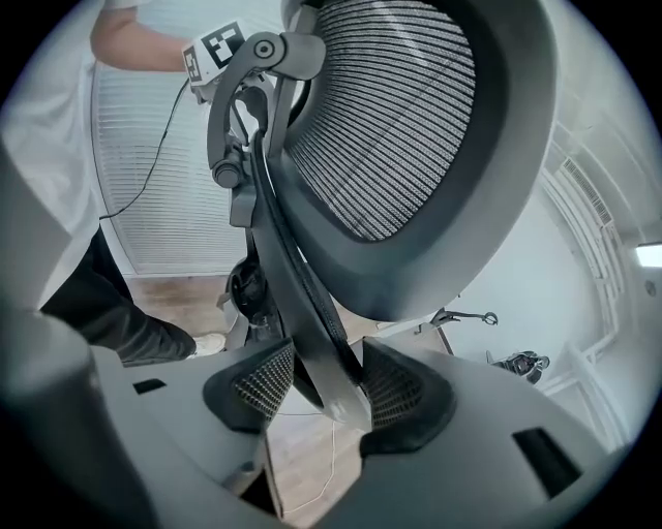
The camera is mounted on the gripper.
Tell me if point <206, 318> is nearer to the camera than 420 millimetres. Yes or no? Answer: No.
Looking at this photo, what's the depth of point <263, 381>? Roughly is fine. Write numbers in words. Answer: Seventy-three millimetres.
Pick the nearer of point <196, 229> and point <236, 252>. Answer: Point <196, 229>.
Depth of point <452, 319> from the viewer? Roughly is fine. Write numbers in words. Answer: One thousand six hundred thirty-one millimetres.
Which one is less deep in the scene, point <298, 277> or point <222, 236>? Answer: Point <298, 277>.
Distance, point <263, 381> to point <236, 252>? Roughly is fine. Write numbers in words. Answer: One thousand one hundred twenty millimetres.
dist point <222, 236> to point <196, 229>? Roughly is fine. Write numbers in words. Answer: One hundred seventy-two millimetres.
